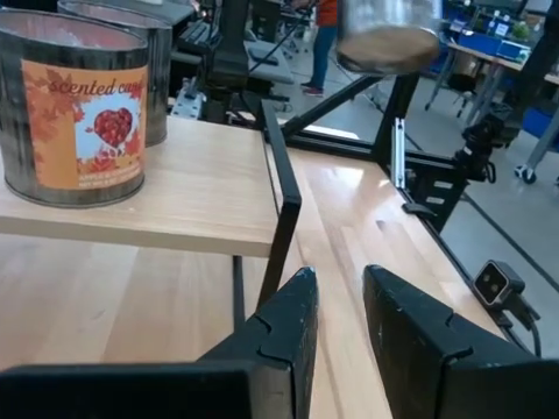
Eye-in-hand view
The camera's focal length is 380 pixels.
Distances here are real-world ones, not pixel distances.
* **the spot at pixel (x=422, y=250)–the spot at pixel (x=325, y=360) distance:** 27.7 cm.
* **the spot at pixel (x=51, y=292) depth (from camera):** 34.8 cm.
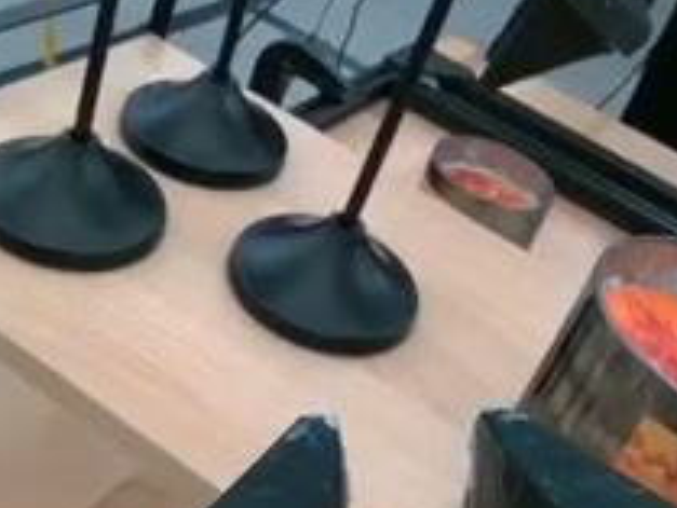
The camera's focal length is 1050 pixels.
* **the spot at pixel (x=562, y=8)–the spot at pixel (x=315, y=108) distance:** 25.3 cm.
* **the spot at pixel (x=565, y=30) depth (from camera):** 55.6 cm.
